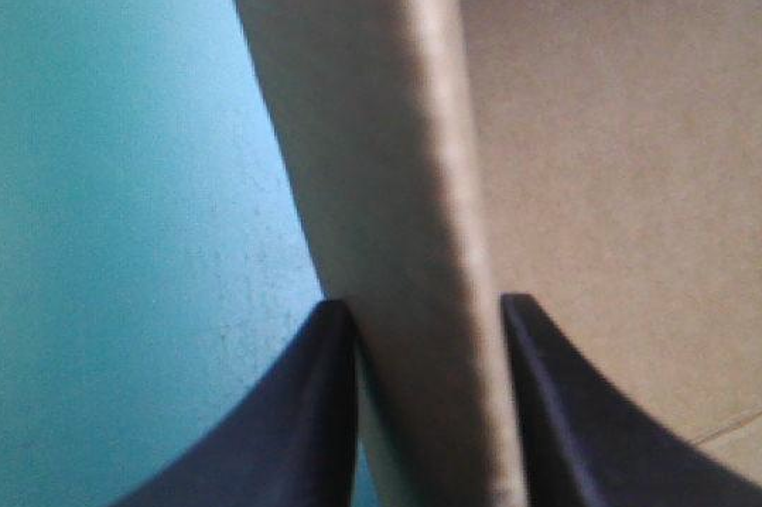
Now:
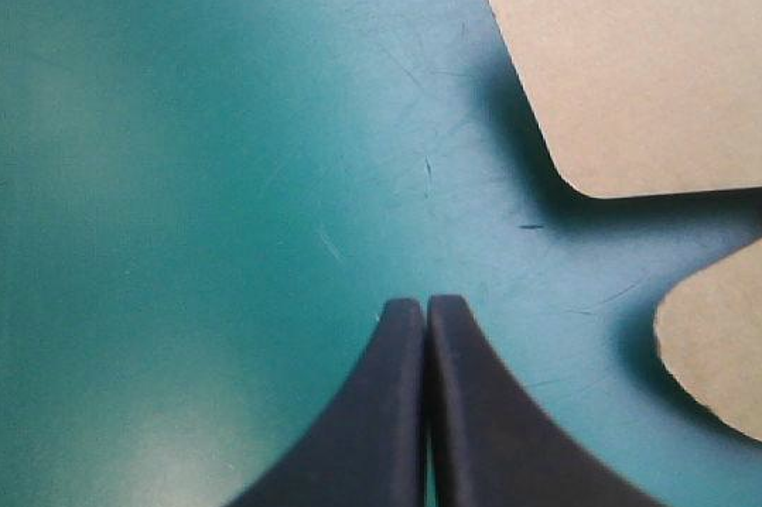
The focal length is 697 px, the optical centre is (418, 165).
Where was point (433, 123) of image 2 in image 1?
out of view
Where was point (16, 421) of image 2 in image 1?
out of view
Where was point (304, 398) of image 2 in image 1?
out of view
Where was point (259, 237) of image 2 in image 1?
out of view
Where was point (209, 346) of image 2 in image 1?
out of view
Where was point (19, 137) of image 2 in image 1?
out of view
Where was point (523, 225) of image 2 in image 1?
out of view
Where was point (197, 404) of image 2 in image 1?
out of view
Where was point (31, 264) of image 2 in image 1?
out of view
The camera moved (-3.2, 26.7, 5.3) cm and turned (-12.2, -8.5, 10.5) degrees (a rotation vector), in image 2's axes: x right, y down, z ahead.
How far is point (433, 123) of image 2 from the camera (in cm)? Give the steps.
In image 1: out of view, so can't triangulate
Depth ≈ 31.7 cm
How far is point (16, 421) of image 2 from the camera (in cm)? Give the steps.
In image 1: out of view, so can't triangulate
Depth ≈ 29.6 cm
